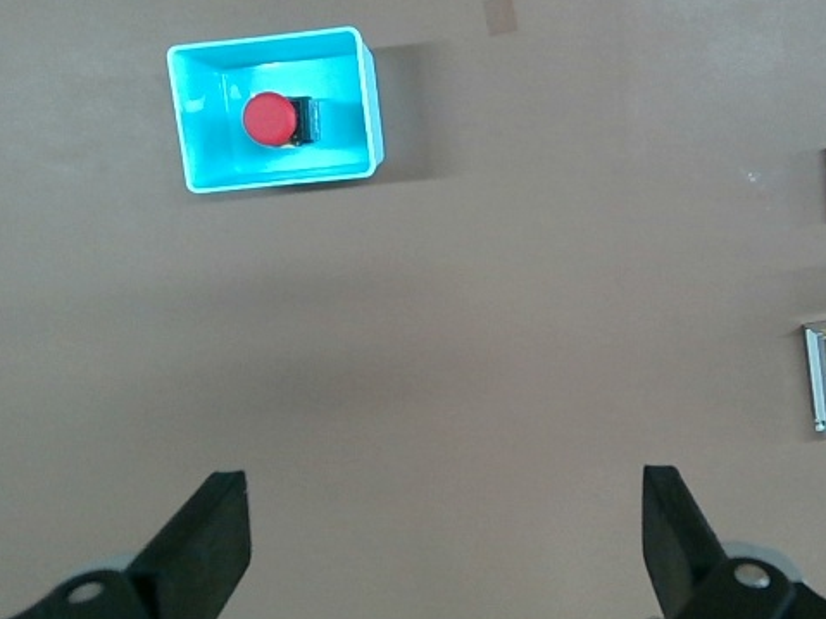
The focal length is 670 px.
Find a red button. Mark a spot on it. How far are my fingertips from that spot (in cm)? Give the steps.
Where the fingertips would meet: at (449, 484), depth ≈ 16.4 cm
Red button: at (269, 119), depth ≈ 47.8 cm
Forward = object depth - fingertip depth = 47.8 - 16.4 = 31.4 cm
Right of the fingertips ≈ -14.8 cm
Down from the fingertips ≈ -14.2 cm
Straight-line distance = √(forward² + right² + down²) = √(31.4² + (-14.8)² + (-14.2)²) = 37.5 cm
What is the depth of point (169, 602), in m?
0.114
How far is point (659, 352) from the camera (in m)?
0.573
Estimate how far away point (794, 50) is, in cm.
53.6
